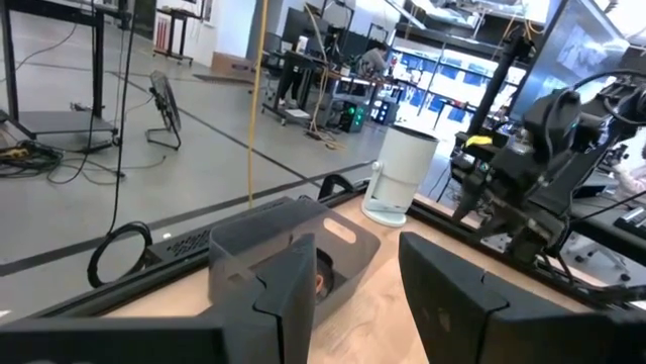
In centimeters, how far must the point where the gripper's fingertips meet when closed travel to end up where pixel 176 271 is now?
33.3

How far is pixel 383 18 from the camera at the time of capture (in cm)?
498.6

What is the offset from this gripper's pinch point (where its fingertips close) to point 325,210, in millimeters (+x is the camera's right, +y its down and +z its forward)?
(-10, 19, 376)

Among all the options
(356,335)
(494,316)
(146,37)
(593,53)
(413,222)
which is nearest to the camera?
(494,316)

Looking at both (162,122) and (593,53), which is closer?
(593,53)

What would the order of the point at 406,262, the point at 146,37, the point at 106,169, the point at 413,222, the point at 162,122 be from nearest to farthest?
the point at 406,262 → the point at 413,222 → the point at 106,169 → the point at 162,122 → the point at 146,37

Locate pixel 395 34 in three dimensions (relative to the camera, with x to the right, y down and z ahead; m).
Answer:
(1.110, -2.401, 5.199)

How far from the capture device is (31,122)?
2.198 meters

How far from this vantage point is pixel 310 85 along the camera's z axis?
5.075 m

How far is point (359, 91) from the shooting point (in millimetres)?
5476

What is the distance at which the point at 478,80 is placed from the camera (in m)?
4.786

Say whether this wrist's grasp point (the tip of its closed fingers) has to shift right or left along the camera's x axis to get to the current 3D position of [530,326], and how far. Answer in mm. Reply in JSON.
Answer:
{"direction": "right", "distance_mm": 20}

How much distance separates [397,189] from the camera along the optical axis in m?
0.658

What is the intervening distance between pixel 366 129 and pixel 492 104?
4671 millimetres

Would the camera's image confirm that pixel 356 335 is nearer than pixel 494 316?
No

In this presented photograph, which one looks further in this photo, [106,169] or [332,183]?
[106,169]

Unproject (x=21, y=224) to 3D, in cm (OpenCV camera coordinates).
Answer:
(-143.2, 18.6, 152.4)

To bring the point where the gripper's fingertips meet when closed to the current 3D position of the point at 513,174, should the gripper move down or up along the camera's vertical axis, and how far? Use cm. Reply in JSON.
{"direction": "up", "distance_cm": 3.4}

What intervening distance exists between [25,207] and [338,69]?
412.8cm

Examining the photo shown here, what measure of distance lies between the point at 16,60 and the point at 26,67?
9.5cm

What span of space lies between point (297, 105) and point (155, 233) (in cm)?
382.4

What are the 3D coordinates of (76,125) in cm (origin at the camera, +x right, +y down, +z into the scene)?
(-182.2, -43.4, 236.1)

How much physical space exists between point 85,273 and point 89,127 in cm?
146.9

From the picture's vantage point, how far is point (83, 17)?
222.4 cm

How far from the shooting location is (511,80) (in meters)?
1.209

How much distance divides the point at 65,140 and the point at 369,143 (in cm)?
379.0

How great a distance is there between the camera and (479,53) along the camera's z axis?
4761 mm
